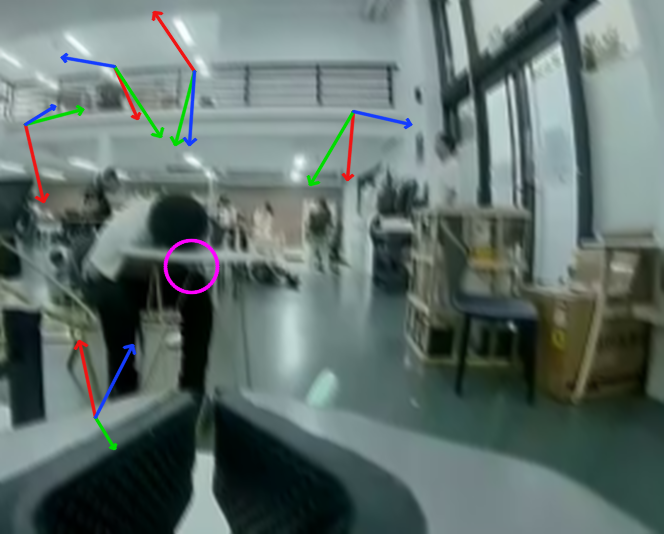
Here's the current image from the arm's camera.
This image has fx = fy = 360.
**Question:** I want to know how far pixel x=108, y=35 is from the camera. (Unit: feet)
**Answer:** 15.7 ft

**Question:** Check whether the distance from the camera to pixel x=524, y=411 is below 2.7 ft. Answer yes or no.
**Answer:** no

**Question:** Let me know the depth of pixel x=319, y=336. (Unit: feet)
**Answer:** 8.6 ft

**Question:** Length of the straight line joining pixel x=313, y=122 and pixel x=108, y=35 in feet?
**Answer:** 13.4 ft

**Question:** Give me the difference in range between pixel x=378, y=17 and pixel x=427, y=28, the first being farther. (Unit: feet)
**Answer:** 2.5 ft

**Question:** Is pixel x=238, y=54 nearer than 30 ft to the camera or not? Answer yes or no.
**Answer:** yes

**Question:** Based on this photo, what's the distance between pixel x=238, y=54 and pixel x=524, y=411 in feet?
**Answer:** 19.6 ft

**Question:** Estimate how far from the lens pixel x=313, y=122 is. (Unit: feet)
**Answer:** 17.5 ft

